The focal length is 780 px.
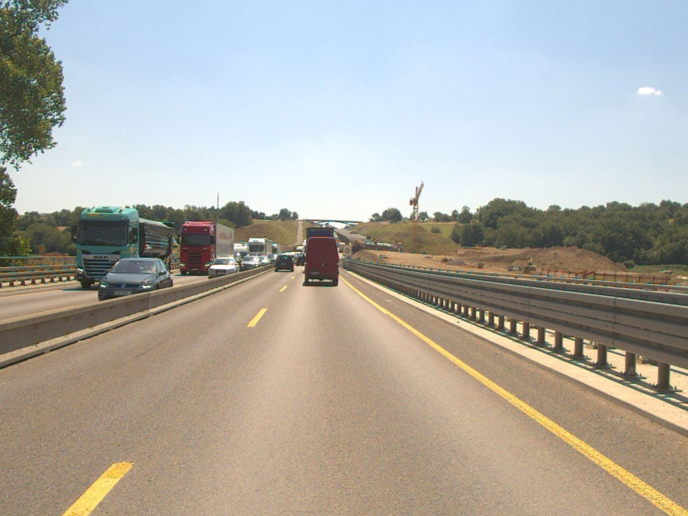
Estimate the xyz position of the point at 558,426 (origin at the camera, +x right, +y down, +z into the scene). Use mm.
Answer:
(2042, 1529, 7393)

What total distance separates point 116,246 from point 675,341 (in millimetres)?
30559

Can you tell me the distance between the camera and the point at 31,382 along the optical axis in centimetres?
944

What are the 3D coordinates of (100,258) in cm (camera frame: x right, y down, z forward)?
(-1117, 2, 3557)

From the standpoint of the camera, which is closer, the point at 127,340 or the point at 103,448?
the point at 103,448

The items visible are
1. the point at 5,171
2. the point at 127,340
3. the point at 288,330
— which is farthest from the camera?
the point at 5,171

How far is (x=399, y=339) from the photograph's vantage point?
15177 mm

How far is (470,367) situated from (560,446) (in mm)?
4633

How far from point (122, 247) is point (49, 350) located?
2413 cm

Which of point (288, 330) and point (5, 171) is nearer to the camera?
point (288, 330)

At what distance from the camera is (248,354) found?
1244 cm

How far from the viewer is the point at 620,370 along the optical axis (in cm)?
1062

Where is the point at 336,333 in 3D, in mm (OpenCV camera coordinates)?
(-162, 1499, 16225)

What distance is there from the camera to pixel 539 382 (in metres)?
10.1

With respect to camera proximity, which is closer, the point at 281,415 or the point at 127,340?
the point at 281,415

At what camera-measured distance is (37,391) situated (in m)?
9.13

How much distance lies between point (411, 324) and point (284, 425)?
38.4ft

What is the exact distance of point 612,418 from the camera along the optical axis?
775 centimetres

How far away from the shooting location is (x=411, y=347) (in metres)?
13.7

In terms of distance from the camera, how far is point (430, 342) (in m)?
14.7

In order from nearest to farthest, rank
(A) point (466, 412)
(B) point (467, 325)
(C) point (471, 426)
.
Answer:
(C) point (471, 426) → (A) point (466, 412) → (B) point (467, 325)

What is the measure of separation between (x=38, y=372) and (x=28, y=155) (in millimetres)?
49221

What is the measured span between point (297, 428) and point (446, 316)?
13.6 meters
